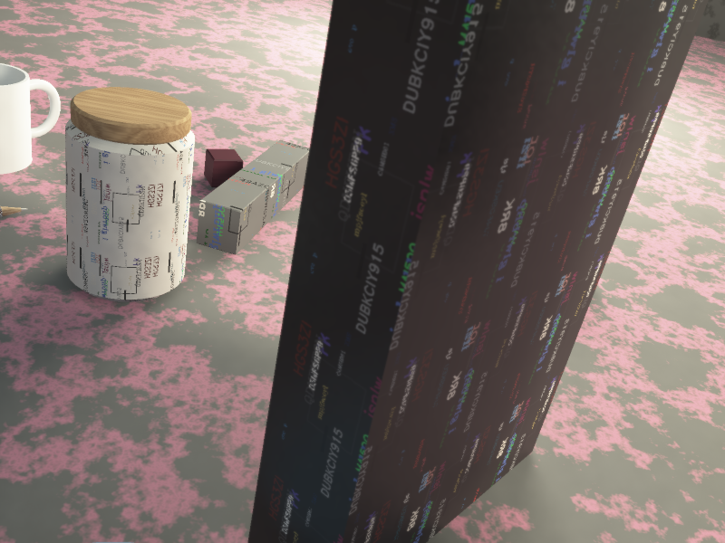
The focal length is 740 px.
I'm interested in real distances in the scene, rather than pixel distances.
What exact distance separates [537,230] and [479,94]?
0.104 meters

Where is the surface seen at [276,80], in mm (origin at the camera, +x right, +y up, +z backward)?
(-135, 301, -1162)

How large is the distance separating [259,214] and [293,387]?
38.9cm

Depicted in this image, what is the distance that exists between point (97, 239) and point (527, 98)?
0.364 m

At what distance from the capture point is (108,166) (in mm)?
499

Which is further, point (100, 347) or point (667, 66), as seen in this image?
point (100, 347)

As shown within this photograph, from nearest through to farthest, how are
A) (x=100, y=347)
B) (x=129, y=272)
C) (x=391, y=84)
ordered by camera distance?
(x=391, y=84) < (x=100, y=347) < (x=129, y=272)

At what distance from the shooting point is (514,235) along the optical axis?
308 millimetres

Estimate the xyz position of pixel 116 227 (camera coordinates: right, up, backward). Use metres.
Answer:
(-0.173, 0.031, -0.521)

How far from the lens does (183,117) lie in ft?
1.704

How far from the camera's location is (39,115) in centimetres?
85.3

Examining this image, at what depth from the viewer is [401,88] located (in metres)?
0.237

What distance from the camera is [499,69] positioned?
239 mm

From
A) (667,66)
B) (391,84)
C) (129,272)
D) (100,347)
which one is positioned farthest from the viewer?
(129,272)

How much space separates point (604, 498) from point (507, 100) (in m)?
0.312

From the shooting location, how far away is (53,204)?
0.671 m

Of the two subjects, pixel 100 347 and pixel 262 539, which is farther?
pixel 100 347

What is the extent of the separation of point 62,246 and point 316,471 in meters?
0.386

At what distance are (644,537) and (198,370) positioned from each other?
0.302 m

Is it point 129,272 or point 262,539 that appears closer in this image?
point 262,539

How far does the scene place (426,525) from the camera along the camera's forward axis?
1.296 feet

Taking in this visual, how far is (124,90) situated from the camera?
54.7 cm

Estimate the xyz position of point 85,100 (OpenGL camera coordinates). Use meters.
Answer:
(-0.192, 0.118, -0.512)
